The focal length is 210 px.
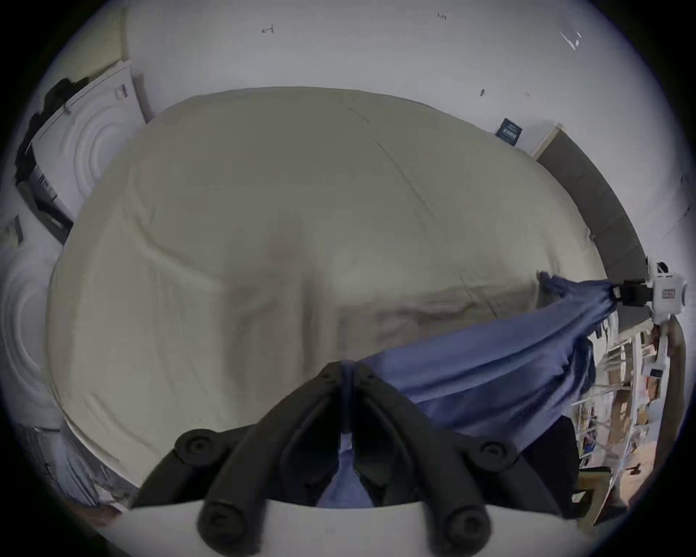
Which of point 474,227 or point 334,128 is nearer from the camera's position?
point 474,227

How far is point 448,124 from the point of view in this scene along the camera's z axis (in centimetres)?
58.8

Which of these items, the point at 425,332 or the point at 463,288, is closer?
the point at 425,332

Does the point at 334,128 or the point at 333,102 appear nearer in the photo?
the point at 334,128

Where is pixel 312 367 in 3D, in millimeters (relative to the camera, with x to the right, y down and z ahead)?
(-36, 90, 195)

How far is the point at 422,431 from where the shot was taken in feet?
0.173

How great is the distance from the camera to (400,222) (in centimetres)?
29.0

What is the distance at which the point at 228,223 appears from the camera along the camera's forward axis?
0.241m

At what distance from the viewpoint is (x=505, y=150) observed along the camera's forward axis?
0.653 meters

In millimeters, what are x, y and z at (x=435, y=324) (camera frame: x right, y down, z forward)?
(107, 56, 237)

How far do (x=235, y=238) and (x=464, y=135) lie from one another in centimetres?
83.3

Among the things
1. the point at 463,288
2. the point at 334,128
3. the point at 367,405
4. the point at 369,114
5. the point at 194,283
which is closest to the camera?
the point at 367,405

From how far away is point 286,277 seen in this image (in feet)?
0.745

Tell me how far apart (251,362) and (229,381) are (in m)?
0.033

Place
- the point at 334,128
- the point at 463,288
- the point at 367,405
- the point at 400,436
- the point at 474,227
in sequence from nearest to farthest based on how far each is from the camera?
the point at 400,436 → the point at 367,405 → the point at 463,288 → the point at 474,227 → the point at 334,128

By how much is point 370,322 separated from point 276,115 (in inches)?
21.20

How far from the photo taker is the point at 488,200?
14.90 inches

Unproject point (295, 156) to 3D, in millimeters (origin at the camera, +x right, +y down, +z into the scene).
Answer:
(-96, -220, 319)

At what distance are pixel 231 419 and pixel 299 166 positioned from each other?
1.209ft

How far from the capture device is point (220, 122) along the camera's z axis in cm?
36.6

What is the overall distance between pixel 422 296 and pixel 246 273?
216 mm

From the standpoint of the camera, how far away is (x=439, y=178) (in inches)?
14.33

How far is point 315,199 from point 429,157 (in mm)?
311
